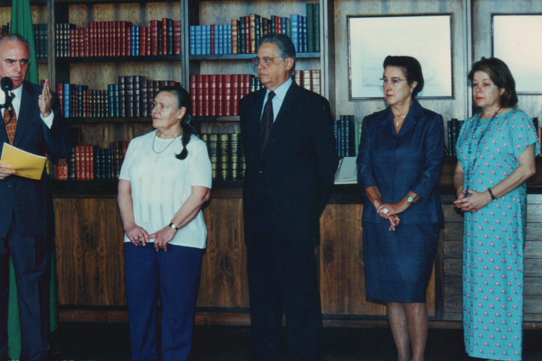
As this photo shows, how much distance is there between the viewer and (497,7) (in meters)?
4.99

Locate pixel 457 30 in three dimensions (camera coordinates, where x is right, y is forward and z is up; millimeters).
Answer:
(1296, 4993, 1045)

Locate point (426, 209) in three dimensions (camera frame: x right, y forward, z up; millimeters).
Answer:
(701, 3221, -131)

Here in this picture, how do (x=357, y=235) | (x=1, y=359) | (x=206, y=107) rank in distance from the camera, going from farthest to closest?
(x=206, y=107), (x=357, y=235), (x=1, y=359)

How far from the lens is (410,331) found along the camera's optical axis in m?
3.27

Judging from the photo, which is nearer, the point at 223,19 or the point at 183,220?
the point at 183,220

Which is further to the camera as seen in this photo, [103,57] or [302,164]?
[103,57]

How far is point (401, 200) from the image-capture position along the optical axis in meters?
3.23

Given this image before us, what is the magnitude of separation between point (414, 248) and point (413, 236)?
0.05 meters

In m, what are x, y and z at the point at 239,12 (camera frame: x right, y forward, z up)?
(-0.23, 5.06, 1.21)

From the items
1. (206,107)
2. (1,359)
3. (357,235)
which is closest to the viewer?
(1,359)

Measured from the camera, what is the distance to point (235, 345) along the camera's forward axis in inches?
159

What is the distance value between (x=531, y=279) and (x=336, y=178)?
121 cm

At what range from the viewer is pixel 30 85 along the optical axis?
326 cm

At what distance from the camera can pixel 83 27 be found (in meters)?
4.84

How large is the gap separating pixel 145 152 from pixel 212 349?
123cm

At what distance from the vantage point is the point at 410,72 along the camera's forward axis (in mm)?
3263

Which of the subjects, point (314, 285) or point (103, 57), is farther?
point (103, 57)

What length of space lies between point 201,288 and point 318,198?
119 centimetres

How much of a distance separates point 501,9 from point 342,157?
1557 mm

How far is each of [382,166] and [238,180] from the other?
1355 millimetres

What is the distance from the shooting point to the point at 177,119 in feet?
11.2

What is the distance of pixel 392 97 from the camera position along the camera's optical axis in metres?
3.28
